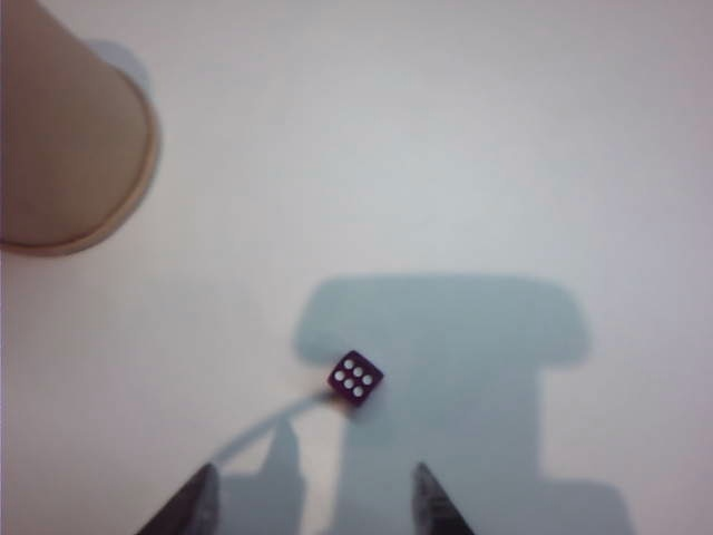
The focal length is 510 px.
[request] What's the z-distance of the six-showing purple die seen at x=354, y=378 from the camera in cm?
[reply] Around 13.8 cm
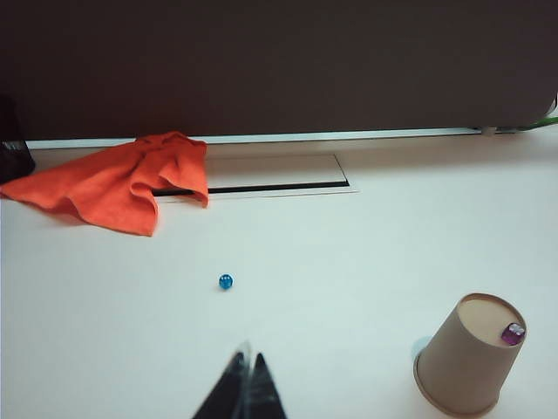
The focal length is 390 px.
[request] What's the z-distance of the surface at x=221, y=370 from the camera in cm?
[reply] Around 36.6 cm
